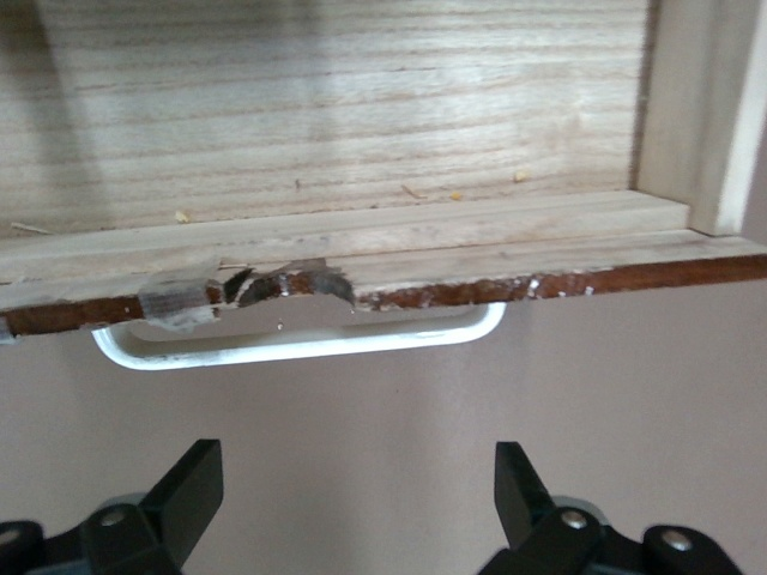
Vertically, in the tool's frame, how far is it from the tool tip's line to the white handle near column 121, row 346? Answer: up by 3.3 cm
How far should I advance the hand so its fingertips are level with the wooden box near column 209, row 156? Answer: 7.4 cm
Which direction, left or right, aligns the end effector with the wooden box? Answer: left
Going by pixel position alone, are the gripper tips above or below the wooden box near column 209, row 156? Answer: below
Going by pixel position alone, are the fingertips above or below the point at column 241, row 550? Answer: above
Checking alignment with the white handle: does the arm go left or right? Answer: left
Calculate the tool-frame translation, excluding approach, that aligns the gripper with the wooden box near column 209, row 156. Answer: left by 7.8 cm, up by 12.3 cm
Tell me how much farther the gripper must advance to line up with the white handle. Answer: 5.1 cm
